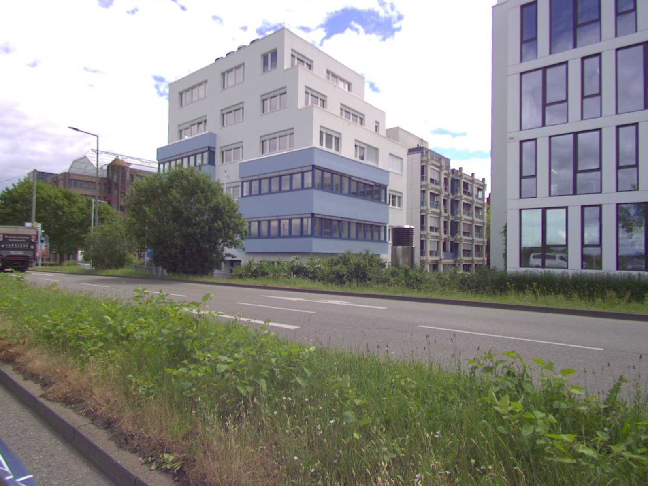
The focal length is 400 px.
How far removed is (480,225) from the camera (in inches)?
3102

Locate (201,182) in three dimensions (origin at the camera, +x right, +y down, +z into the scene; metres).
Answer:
(-6.39, -3.08, 20.85)

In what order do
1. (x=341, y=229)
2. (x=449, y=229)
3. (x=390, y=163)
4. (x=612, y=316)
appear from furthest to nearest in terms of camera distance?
(x=449, y=229), (x=390, y=163), (x=341, y=229), (x=612, y=316)

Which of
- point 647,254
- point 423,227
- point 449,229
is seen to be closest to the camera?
point 647,254

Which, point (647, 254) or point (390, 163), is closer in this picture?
point (647, 254)

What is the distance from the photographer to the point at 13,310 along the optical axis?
23.1 ft

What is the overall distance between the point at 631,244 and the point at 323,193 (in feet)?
64.2

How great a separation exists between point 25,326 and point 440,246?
6077cm

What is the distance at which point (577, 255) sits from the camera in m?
19.6

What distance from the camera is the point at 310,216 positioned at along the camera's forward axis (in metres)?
31.1

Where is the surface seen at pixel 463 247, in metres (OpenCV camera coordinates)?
(23.79, 0.69, 69.94)

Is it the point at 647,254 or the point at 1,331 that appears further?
the point at 647,254

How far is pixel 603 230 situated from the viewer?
19163mm

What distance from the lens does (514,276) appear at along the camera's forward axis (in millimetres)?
20407

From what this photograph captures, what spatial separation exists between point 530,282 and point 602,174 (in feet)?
19.0

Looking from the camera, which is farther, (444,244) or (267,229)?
(444,244)

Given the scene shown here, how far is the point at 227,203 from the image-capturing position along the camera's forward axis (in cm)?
2169

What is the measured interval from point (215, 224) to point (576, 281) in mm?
17838

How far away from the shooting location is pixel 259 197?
34713 mm

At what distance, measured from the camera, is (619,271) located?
18.7 metres

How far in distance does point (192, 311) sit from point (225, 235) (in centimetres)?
1140

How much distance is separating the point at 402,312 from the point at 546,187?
14.7m

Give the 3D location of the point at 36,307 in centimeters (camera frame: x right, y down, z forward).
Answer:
(-517, 113, 710)
